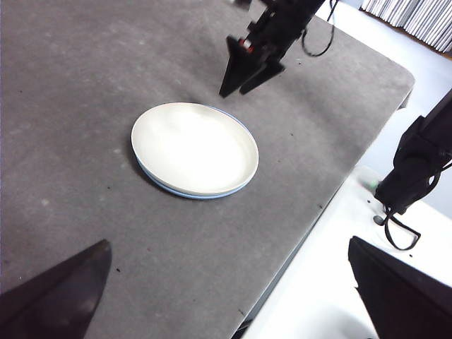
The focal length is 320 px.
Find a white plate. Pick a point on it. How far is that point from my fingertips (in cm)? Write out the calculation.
Where the fingertips would meet: at (233, 246), depth ≈ 12.3 cm
White plate: at (192, 146), depth ≈ 53.5 cm
Forward = object depth - fingertip depth = 53.5 - 12.3 = 41.2 cm
Right of the fingertips ≈ -6.6 cm
Down from the fingertips ≈ -6.9 cm
Straight-line distance = sqrt(forward^2 + right^2 + down^2) = sqrt(41.2^2 + (-6.6)^2 + (-6.9)^2) = 42.3 cm
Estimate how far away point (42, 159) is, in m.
0.460
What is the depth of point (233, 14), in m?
0.872
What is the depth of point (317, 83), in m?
0.761
